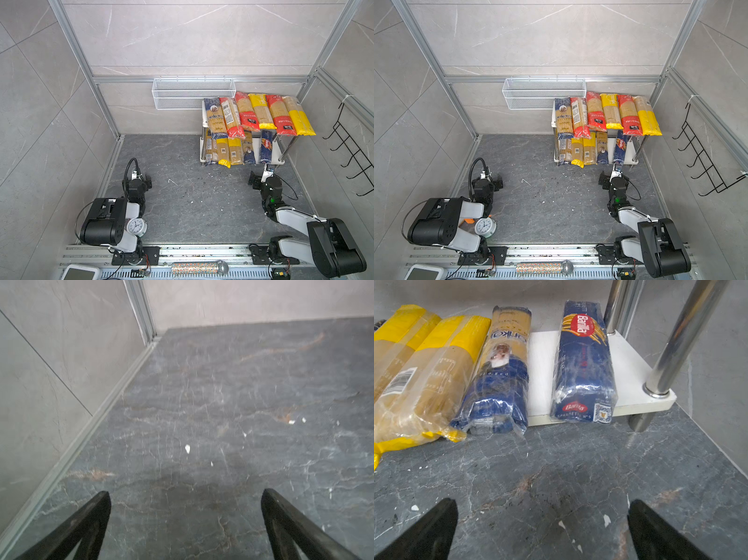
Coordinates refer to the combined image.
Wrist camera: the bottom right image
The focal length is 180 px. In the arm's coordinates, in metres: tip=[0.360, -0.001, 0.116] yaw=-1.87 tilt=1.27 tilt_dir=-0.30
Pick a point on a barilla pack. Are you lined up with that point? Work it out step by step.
Barilla pack: at (583, 362)
Where the gripper would land if lowered straight down: (541, 549)
Error right in the image ≈ 0.044 m
Error up in the image ≈ 0.126 m
Image right, in the arm's axes = (cos(yaw), sin(yaw)) = (cos(-1.87), sin(-1.87)) = (-0.295, -0.956)
Image up, in the arm's axes = (-sin(yaw), cos(yaw)) = (0.956, -0.295)
Move = error right × image right + error up × image up = 0.044 × (-0.295, -0.956) + 0.126 × (0.956, -0.295) = (0.107, -0.079) m
Goal = tip + move = (0.360, -0.001) + (0.107, -0.079) = (0.467, -0.080) m
Length of the move = √(0.107² + (-0.079)²) = 0.133 m
Lined up (within 0.02 m)? 0.133 ≥ 0.02, so no
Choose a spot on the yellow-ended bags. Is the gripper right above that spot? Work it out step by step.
Yellow-ended bags: at (423, 371)
Where the gripper would land if lowered straight down: (541, 549)
Error right in the image ≈ -0.121 m
Error up in the image ≈ 0.123 m
Image right, in the arm's axes = (cos(yaw), sin(yaw)) = (cos(-1.87), sin(-1.87)) = (-0.295, -0.956)
Image up, in the arm's axes = (-sin(yaw), cos(yaw)) = (0.956, -0.295)
Move = error right × image right + error up × image up = -0.121 × (-0.295, -0.956) + 0.123 × (0.956, -0.295) = (0.153, 0.079) m
Goal = tip + move = (0.360, -0.001) + (0.153, 0.079) = (0.513, 0.078) m
Length of the move = √(0.153² + 0.079²) = 0.172 m
Lined up (within 0.02 m)? 0.172 ≥ 0.02, so no
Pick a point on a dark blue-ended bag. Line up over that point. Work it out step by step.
Dark blue-ended bag: at (503, 371)
Where the gripper would land if lowered straight down: (541, 549)
Error right in the image ≈ -0.040 m
Error up in the image ≈ 0.128 m
Image right, in the arm's axes = (cos(yaw), sin(yaw)) = (cos(-1.87), sin(-1.87)) = (-0.295, -0.956)
Image up, in the arm's axes = (-sin(yaw), cos(yaw)) = (0.956, -0.295)
Move = error right × image right + error up × image up = -0.040 × (-0.295, -0.956) + 0.128 × (0.956, -0.295) = (0.134, 0.000) m
Goal = tip + move = (0.360, -0.001) + (0.134, 0.000) = (0.494, -0.001) m
Length of the move = √(0.134² + 0.000²) = 0.134 m
Lined up before moving (within 0.02 m)? 0.134 ≥ 0.02, so no
